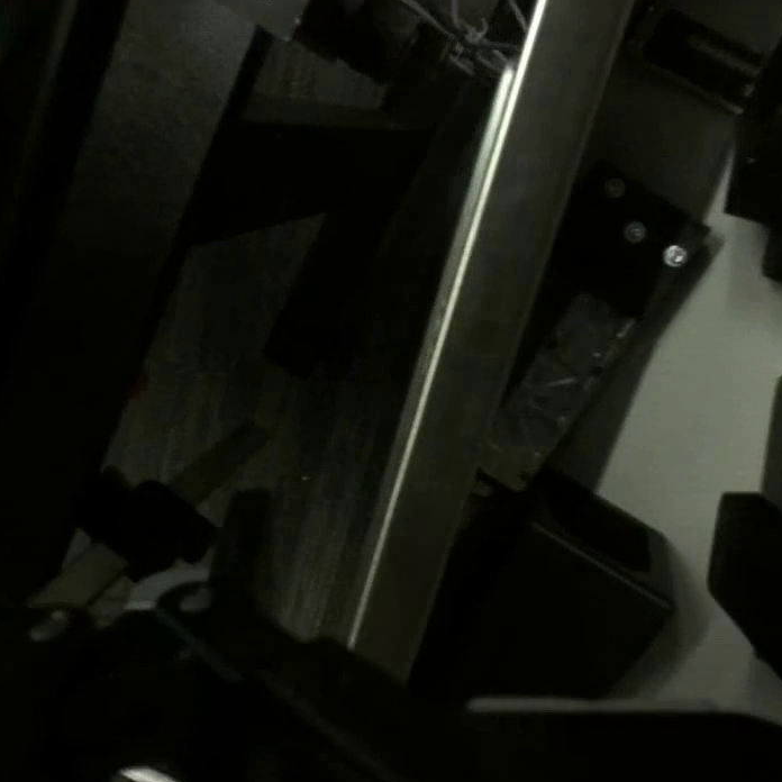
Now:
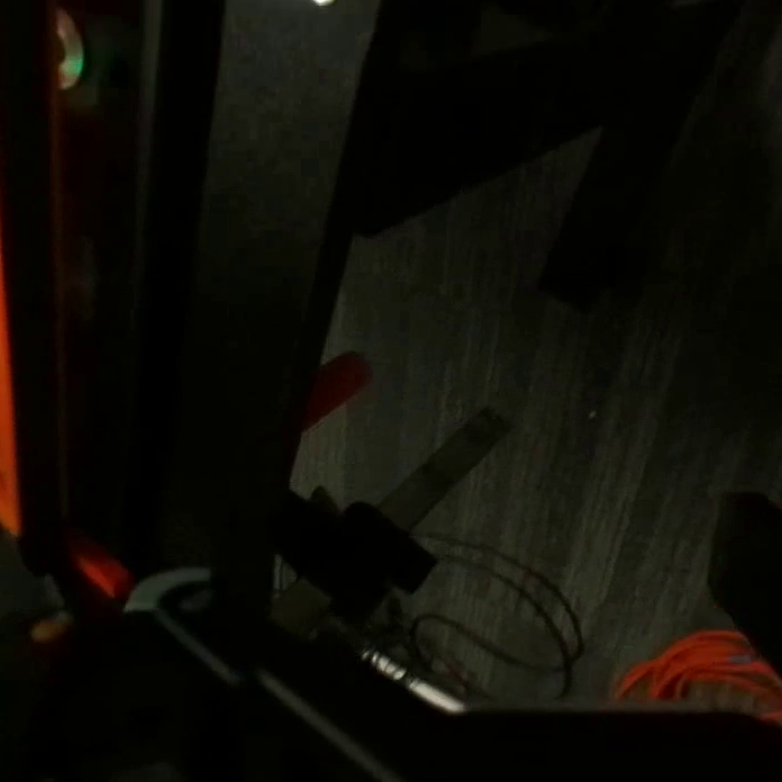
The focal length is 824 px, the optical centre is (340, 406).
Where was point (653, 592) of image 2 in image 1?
hidden
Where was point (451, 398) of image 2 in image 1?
[173, 462]
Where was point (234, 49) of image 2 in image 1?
[131, 37]
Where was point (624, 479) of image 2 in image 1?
[331, 537]
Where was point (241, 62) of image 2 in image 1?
[136, 47]
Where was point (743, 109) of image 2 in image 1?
[431, 220]
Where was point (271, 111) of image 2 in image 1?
[157, 88]
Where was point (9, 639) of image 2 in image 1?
on the gripper
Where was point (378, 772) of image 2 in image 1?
on the gripper
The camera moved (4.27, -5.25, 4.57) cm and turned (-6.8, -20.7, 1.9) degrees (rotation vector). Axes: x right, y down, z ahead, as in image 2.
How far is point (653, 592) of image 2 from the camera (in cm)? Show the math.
Same point in image 1: hidden, so can't triangulate
Depth ~ 114.9 cm
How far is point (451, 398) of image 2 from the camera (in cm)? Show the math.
Same point in image 1: (173, 462)
Lens distortion: small
Corrected for the turn = (173, 462) rotated by (6.8, 20.7, -1.9) degrees = (475, 363)
Shift in y = 363 - 398 = -35 px
Pixels from centre = 363 - 406 = -43 px
Depth = (focal length * move down - pixels from centre * move ahead) / shift = (824 * (-5.25) - (-43) * 4.57) / (-35) = (-4326 - (-196.51)) / (-35) = -4129.49 / (-35) = 118.0 cm
